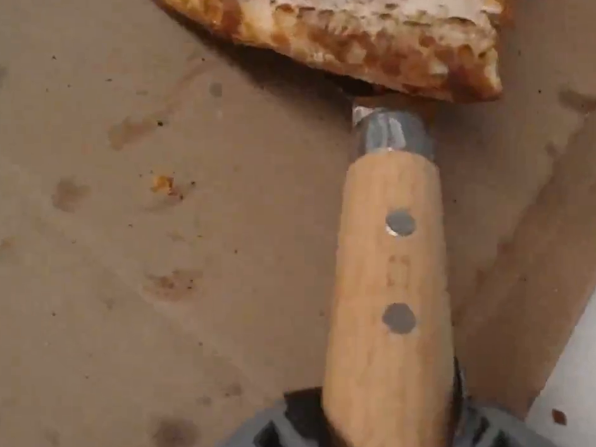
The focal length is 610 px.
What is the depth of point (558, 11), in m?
0.237
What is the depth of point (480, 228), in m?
0.192
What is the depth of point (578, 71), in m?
0.226
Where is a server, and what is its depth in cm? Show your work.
Pixel: (387, 285)
Endpoints: (326, 421), (454, 422)
Span in pixels = √((454 − 326)² + (422 − 421)²) = 128 px
Real span ≈ 2.1 cm
Distance = focal length × real span / span in pixels = 610 × 2.1 / 128 = 10.0 cm
